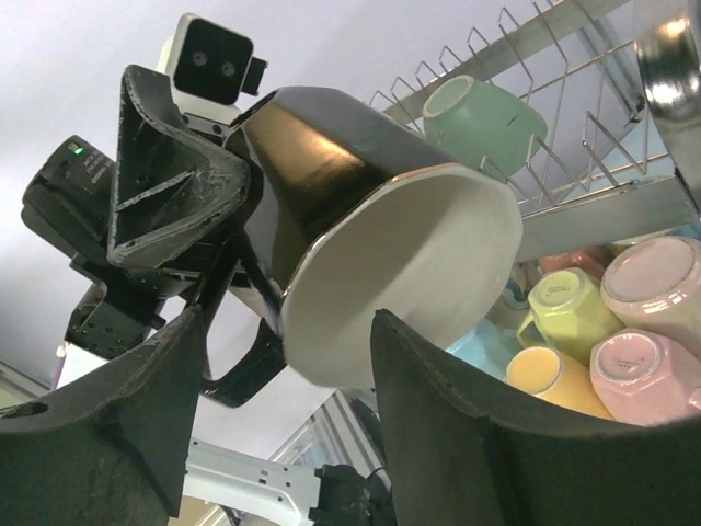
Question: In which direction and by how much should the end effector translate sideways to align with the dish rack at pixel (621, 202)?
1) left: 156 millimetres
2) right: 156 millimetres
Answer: 2)

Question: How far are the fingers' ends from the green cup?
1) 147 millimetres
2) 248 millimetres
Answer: 2)

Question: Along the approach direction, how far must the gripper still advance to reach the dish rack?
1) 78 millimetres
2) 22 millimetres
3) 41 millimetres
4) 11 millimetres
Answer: 1)

